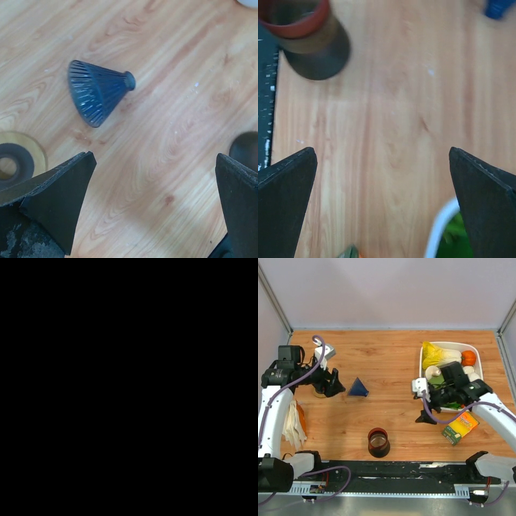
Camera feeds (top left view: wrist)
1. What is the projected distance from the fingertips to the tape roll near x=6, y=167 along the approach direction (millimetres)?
86 millimetres
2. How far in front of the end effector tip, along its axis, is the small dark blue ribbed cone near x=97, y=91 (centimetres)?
13.9 centimetres
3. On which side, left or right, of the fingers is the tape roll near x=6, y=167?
Left
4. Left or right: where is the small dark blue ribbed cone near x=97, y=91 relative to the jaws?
Left
